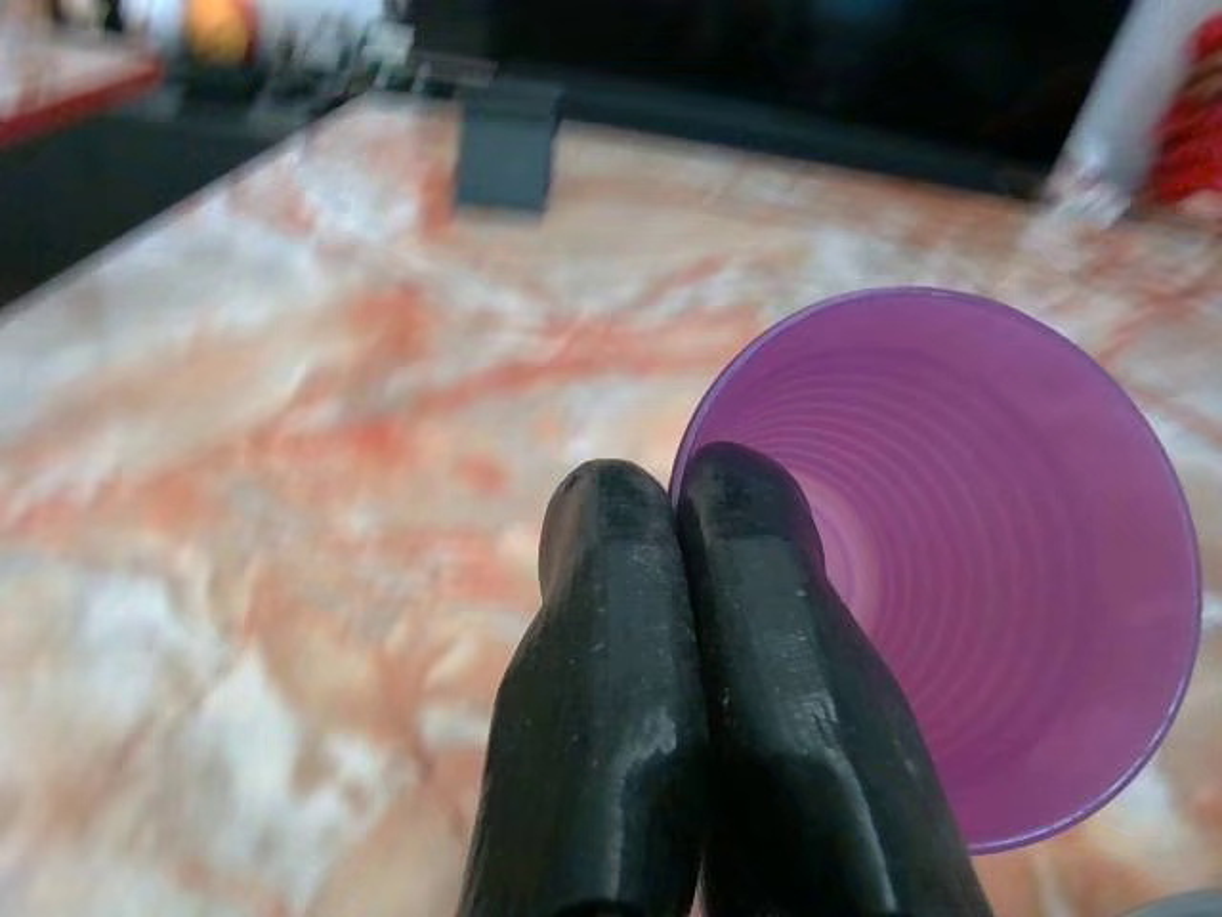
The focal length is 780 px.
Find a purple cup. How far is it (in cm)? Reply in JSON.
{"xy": [995, 495], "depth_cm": 13.6}
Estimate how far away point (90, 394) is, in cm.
33.4
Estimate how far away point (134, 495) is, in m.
0.289
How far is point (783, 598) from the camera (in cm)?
6.7
